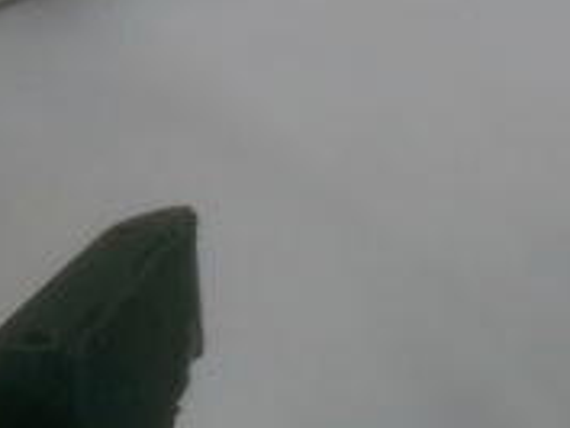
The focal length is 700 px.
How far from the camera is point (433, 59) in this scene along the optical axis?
0.300m

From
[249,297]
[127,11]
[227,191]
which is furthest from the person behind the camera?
[127,11]

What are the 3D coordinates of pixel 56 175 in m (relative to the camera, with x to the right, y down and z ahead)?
(-0.086, -0.015, 0.281)

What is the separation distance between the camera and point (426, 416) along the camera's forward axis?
0.658 ft

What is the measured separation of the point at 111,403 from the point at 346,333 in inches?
5.97

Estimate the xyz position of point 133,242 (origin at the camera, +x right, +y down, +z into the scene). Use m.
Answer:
(-0.018, 0.004, 0.090)

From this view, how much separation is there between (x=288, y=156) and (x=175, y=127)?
1.97 inches

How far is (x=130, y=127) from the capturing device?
11.58 inches

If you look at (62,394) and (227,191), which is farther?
(227,191)

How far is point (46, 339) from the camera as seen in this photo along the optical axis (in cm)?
7.1

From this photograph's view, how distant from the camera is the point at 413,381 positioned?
20.8 cm

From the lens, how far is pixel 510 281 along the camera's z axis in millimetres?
224

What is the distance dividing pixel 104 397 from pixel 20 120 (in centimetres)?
25.4

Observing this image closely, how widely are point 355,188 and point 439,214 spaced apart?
0.033m

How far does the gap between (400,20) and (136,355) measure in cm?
27.1

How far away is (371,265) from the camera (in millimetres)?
236

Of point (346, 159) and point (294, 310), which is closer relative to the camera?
point (294, 310)

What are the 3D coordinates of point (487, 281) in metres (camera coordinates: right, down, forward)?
(0.067, 0.023, 0.226)

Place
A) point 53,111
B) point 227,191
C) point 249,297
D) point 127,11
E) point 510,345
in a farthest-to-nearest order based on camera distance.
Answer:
1. point 127,11
2. point 53,111
3. point 227,191
4. point 249,297
5. point 510,345

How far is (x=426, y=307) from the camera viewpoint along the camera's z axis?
223mm

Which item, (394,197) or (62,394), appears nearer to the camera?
(62,394)

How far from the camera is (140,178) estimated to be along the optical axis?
0.275m

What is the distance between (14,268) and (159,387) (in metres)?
0.185
